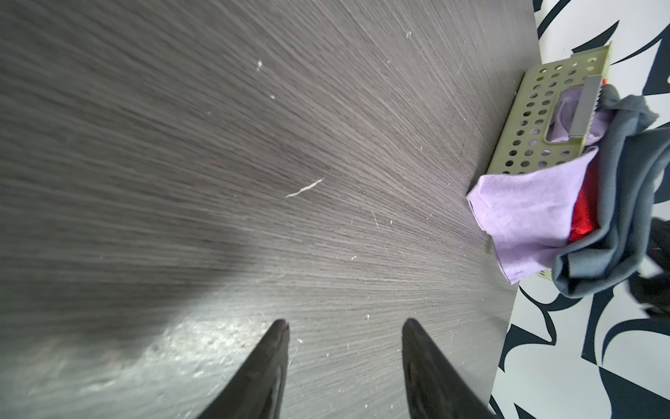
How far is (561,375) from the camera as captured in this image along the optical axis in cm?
54.0

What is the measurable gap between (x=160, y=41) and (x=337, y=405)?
222 millimetres

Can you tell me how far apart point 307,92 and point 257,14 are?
34 mm

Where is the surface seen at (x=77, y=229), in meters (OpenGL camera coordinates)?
(-0.082, -0.008, -0.072)

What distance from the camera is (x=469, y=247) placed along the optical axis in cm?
30.6

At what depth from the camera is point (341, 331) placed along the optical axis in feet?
0.533

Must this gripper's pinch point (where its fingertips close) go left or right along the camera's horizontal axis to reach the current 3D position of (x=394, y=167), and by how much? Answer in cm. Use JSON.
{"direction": "right", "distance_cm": 3.9}

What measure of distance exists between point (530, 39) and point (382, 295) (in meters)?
0.410

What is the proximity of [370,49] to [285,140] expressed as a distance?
77 mm

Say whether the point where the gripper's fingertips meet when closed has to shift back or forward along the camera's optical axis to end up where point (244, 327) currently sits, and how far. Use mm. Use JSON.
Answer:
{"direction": "forward", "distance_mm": 20}

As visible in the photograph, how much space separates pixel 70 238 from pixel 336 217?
107 millimetres

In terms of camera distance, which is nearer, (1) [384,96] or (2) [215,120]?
(2) [215,120]

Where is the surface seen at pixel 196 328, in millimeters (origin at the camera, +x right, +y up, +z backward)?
(-62, -51, -100)

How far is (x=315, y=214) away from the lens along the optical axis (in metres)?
0.132

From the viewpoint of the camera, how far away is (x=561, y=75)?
0.296 metres

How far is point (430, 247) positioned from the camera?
230 mm

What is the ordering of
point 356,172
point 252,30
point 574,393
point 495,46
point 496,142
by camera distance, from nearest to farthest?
point 252,30 < point 356,172 < point 495,46 < point 496,142 < point 574,393

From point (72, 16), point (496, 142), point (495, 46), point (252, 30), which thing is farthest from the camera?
point (496, 142)

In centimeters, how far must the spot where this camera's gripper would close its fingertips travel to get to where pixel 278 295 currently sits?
4.5

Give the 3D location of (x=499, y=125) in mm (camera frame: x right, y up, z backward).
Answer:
(206, 92, -308)

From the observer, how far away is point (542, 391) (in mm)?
556

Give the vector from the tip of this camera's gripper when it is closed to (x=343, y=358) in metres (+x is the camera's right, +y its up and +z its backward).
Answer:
(0.002, -0.056, -0.075)

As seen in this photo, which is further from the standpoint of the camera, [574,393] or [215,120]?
[574,393]

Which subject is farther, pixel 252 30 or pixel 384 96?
pixel 384 96

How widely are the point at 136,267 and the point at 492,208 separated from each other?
0.331 metres

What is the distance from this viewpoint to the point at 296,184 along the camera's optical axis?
12.1 centimetres

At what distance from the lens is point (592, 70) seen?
27.0 cm
